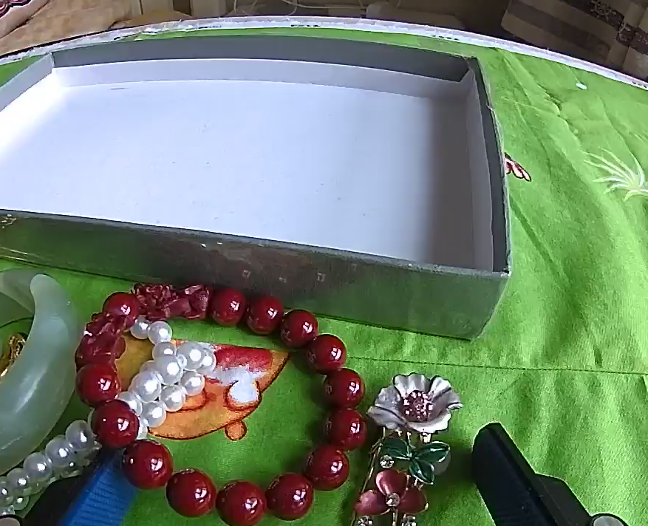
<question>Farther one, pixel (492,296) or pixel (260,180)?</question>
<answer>pixel (260,180)</answer>
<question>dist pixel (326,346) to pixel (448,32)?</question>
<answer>33.8 cm</answer>
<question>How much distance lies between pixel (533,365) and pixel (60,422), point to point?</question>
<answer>14.6 cm</answer>
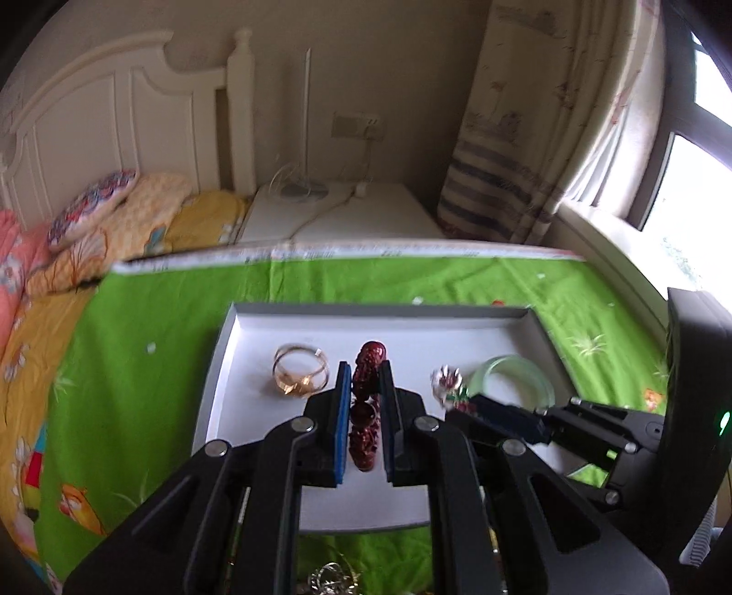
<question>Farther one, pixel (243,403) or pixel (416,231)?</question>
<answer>pixel (416,231)</answer>
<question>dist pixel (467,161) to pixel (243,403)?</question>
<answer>74.7 cm</answer>
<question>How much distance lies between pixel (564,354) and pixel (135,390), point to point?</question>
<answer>42.1 cm</answer>
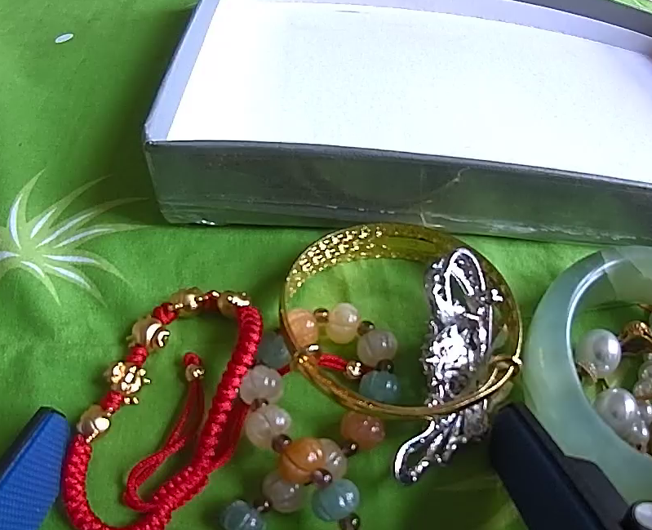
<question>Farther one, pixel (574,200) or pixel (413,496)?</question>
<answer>pixel (574,200)</answer>
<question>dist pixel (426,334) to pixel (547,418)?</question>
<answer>3.5 cm</answer>
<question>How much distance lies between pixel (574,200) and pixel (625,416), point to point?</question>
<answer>6.4 cm</answer>
